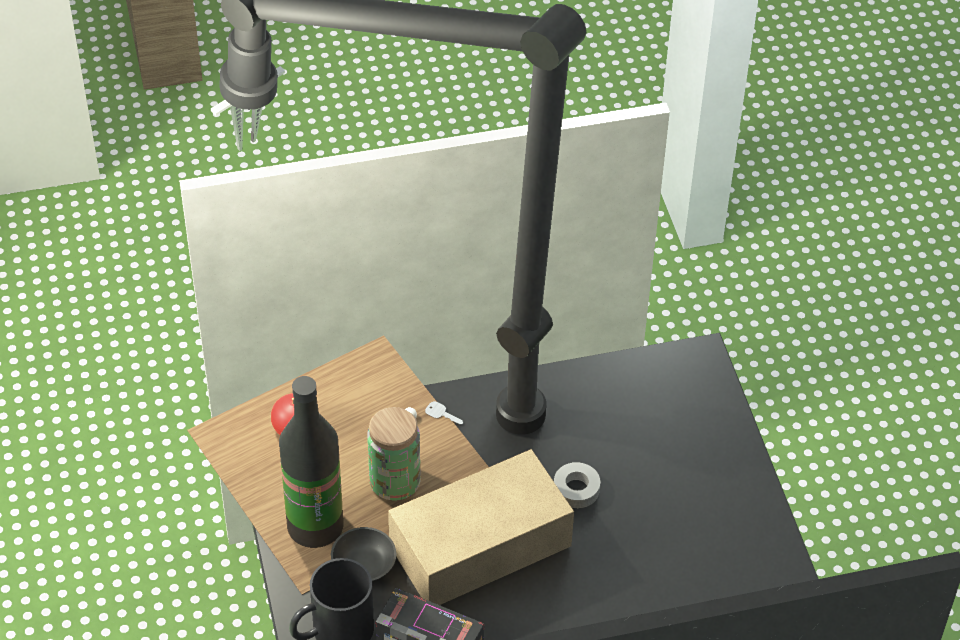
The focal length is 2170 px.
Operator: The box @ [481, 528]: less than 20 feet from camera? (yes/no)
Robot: Yes
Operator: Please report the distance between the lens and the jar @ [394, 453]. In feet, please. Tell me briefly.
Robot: 9.4 feet or so.
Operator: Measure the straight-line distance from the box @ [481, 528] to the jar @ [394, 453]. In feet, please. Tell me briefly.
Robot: Looks like 0.5 feet.
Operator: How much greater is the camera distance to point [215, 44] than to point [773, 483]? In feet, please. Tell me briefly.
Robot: Something like 5.5 feet.
